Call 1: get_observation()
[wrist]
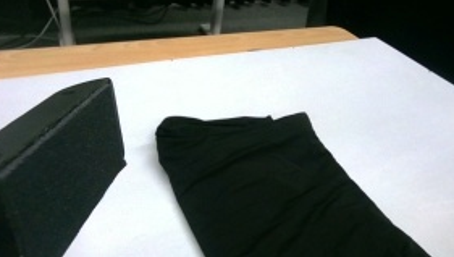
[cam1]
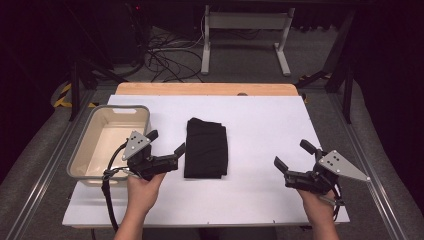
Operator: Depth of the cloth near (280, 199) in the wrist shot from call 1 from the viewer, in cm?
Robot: Roughly 27.2 cm
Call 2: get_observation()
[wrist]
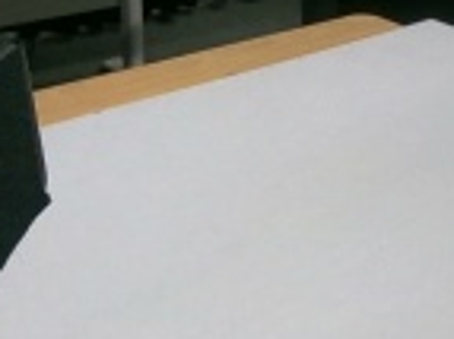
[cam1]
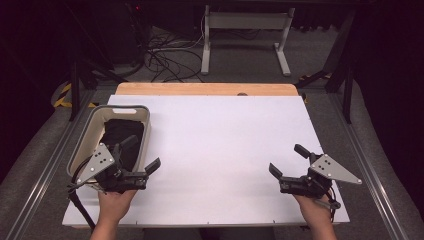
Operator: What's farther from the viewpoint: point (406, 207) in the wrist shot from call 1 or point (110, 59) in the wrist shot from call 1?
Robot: Point (110, 59) in the wrist shot from call 1
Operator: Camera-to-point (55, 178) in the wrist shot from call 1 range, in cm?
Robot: Roughly 6.7 cm
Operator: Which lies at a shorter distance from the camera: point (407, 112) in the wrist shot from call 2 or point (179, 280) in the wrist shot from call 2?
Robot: Point (179, 280) in the wrist shot from call 2
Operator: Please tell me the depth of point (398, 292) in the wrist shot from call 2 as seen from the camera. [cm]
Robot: Roughly 35.6 cm
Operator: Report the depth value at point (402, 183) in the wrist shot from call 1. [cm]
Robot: Roughly 33.3 cm
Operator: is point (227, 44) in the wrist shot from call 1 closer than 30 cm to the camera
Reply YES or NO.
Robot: NO
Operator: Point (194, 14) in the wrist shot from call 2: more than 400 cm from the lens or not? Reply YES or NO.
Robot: NO
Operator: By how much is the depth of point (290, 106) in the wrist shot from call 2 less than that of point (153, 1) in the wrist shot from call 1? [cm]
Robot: 172.0 cm
